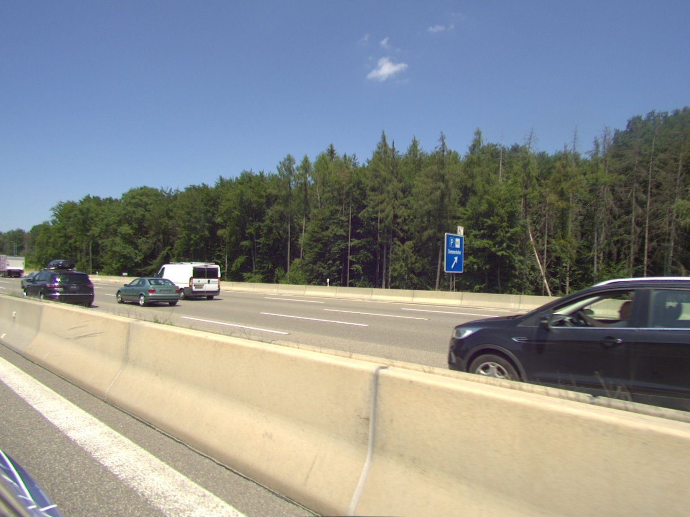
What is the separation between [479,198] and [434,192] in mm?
7451

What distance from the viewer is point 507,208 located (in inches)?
1869

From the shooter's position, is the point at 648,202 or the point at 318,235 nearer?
the point at 648,202

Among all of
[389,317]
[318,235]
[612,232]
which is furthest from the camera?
[318,235]

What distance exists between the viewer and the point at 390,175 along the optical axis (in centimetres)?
6841

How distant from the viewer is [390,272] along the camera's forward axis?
5893 centimetres

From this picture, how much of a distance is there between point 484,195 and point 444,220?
609 centimetres

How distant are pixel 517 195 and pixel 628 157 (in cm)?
1629

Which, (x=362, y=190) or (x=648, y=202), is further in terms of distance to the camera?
(x=362, y=190)

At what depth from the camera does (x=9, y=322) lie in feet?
27.7

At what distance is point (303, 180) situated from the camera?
74.2 meters

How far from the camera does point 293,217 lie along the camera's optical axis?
77.7 metres

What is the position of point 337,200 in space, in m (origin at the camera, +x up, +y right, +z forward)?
(9.92, -1.34, 75.34)

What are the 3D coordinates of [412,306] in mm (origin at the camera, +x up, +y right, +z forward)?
(-2892, 4235, 26722)

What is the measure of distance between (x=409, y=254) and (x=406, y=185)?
13.7 metres

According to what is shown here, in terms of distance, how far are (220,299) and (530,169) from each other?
4064cm

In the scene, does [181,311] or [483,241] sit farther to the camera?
[483,241]

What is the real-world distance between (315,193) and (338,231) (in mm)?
7118

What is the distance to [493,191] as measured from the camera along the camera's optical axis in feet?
161

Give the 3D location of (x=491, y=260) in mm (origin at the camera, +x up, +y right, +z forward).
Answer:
(-276, 17510, 50858)

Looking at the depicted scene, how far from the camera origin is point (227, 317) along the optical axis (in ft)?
55.4

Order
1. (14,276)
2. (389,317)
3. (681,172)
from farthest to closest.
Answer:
(14,276) > (681,172) > (389,317)

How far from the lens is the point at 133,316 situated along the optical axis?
16.1 m
